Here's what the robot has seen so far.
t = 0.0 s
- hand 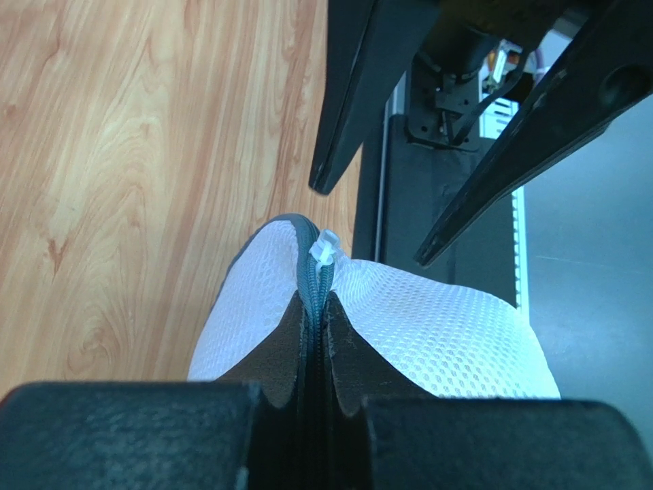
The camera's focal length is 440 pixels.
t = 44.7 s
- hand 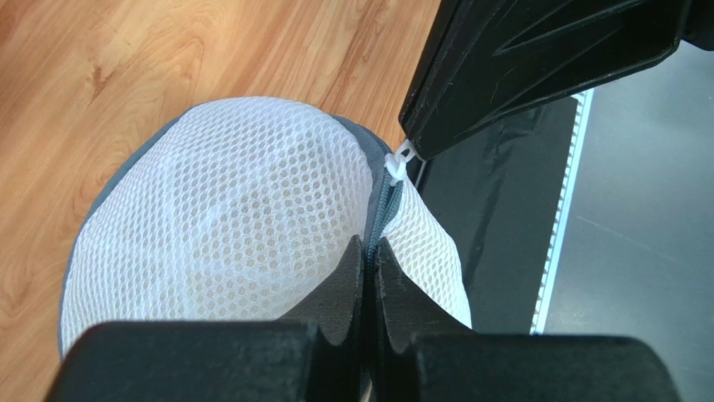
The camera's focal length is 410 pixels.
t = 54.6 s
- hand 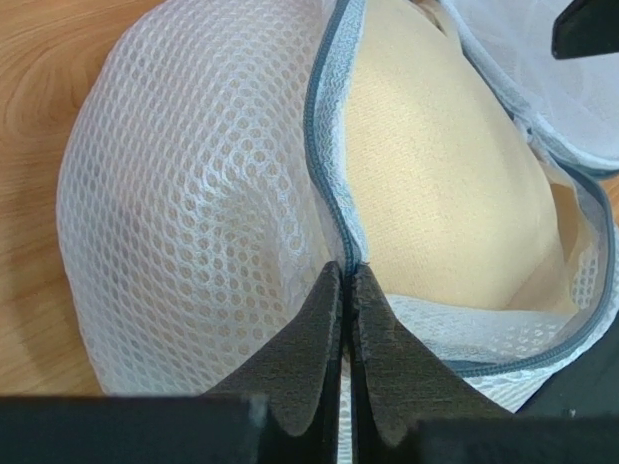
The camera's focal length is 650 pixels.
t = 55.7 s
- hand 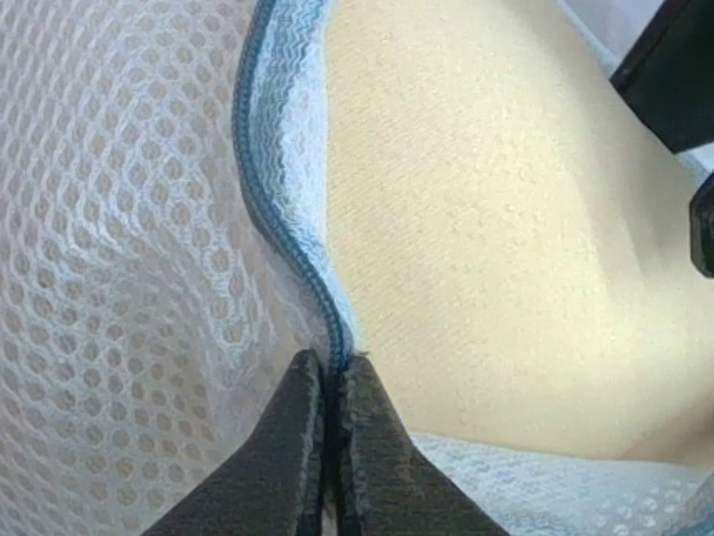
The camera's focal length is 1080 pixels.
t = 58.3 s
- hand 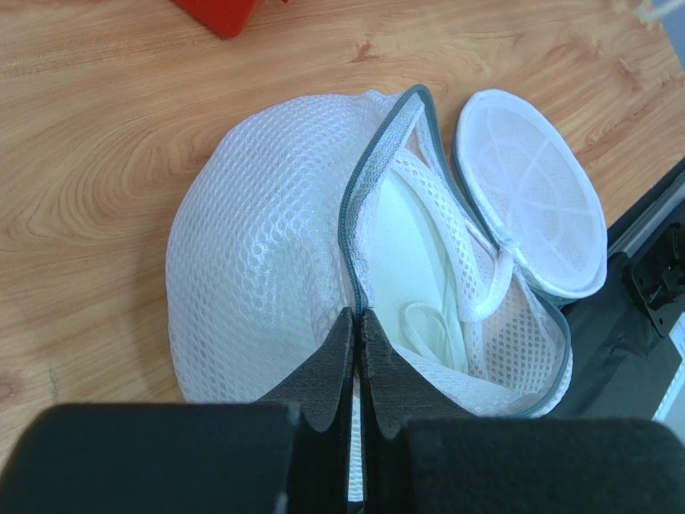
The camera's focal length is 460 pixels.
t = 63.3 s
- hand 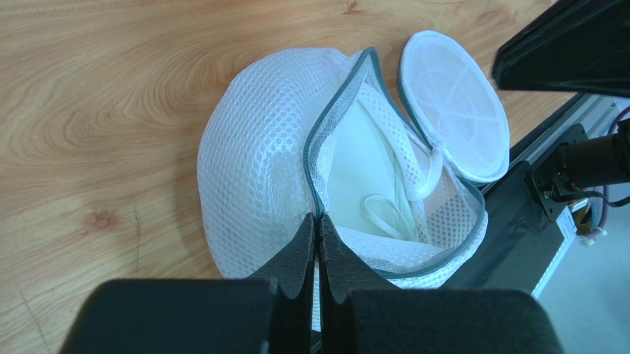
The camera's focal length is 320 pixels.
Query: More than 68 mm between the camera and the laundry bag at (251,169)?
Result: yes
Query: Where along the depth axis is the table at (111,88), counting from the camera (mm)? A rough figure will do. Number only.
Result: 181
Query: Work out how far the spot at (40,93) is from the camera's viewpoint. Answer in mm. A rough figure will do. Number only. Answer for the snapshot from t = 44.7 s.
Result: 259
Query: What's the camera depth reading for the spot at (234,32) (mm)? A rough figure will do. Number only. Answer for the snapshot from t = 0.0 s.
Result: 377
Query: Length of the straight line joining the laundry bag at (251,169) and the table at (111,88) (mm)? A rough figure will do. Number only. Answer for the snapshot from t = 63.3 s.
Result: 106
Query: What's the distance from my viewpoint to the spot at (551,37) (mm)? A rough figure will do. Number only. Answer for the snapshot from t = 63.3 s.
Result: 107
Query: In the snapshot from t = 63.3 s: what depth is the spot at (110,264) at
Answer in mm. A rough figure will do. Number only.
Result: 167
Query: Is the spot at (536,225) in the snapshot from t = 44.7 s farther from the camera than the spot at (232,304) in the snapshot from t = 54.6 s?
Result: yes
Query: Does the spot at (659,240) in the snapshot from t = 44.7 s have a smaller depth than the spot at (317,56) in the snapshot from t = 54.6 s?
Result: no
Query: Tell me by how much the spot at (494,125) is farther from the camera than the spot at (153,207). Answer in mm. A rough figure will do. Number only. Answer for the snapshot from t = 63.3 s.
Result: 157
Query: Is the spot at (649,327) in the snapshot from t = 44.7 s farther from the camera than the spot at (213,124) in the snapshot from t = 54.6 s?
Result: yes
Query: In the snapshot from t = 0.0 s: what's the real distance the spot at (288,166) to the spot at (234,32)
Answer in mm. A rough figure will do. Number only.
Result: 132
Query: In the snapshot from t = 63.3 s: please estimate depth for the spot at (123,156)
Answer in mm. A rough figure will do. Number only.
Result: 179
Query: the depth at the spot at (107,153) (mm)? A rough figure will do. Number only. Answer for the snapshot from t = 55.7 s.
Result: 152
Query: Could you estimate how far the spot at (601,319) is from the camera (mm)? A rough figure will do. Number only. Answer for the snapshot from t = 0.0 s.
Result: 383
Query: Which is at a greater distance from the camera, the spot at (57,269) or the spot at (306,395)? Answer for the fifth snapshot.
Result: spot at (57,269)
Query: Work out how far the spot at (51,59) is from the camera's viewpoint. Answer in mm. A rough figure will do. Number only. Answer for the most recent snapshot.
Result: 169
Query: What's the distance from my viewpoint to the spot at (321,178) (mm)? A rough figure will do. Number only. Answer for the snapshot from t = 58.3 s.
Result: 170
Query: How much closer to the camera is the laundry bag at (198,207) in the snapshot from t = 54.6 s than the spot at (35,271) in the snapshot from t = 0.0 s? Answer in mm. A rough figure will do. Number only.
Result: 125
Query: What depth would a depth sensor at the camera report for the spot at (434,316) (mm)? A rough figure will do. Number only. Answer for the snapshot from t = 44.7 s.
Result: 82
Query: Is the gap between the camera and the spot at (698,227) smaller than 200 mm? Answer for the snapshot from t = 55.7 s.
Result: yes
